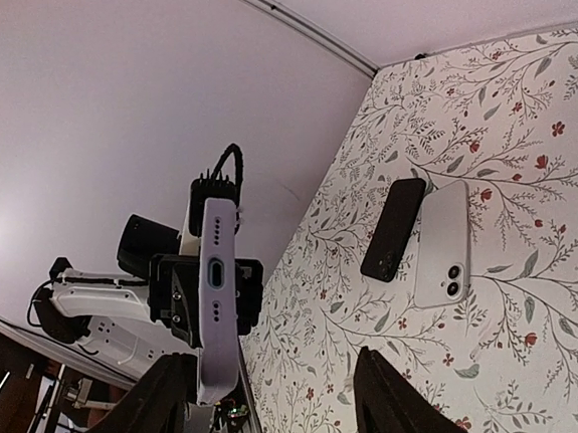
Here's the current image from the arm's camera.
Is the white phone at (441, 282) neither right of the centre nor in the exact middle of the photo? no
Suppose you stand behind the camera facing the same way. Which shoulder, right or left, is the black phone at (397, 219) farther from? left
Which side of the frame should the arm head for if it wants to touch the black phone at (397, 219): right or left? right
